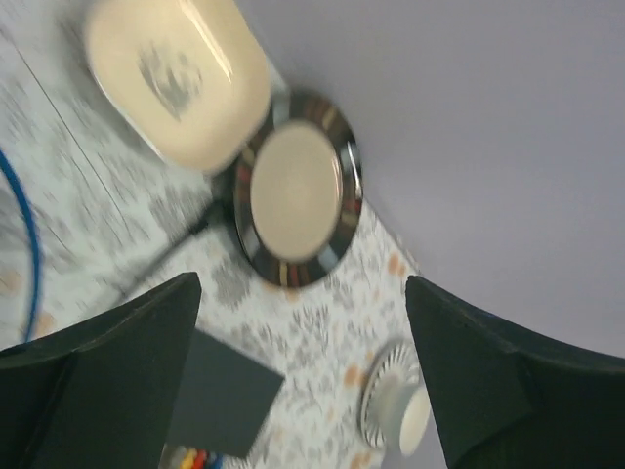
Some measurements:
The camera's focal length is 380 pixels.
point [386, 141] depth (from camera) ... 443 millimeters
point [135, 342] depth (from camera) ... 94 millimeters
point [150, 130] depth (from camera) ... 306 millimeters
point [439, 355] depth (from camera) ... 113 millimeters
